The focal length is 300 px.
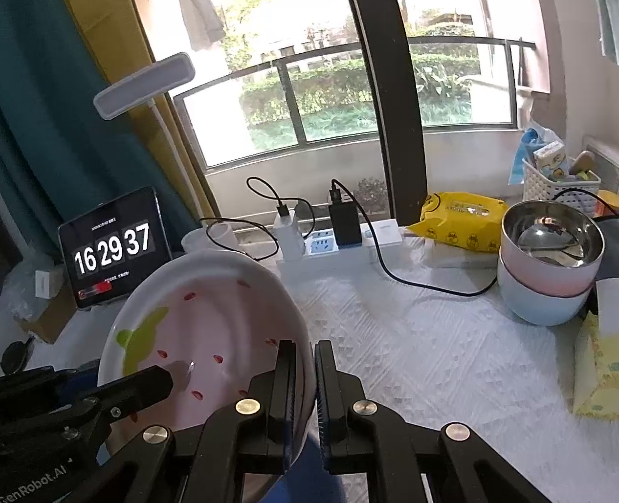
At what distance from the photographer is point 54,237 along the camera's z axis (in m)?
0.533

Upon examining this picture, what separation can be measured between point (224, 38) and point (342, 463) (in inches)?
81.37

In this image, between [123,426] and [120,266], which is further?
[120,266]

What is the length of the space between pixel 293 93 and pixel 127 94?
1.619 meters

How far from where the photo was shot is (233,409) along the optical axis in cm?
7.3

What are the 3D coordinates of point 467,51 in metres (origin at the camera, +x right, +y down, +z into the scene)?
(1.017, -1.304, 1.422)

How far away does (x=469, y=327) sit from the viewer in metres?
0.287

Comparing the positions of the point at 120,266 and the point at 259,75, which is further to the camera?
the point at 259,75

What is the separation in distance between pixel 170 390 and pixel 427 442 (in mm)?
127

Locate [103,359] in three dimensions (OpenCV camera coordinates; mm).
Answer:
(-111, 57, 127)

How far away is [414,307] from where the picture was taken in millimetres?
335

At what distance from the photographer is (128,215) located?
1.538 ft

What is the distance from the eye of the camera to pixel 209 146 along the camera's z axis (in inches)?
78.46

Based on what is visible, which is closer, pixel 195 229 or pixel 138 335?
pixel 138 335

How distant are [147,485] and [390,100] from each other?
535 millimetres

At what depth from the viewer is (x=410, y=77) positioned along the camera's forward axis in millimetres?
417

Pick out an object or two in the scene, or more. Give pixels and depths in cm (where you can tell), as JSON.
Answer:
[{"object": "pink plate", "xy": [208, 330], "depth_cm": 15.4}, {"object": "power strip", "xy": [331, 248], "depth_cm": 43.3}, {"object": "basket", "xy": [556, 184]}, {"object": "yellow wipes pack", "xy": [457, 221], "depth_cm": 35.0}, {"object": "tablet clock", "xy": [113, 251], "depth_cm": 46.9}]

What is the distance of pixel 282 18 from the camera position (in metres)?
1.406
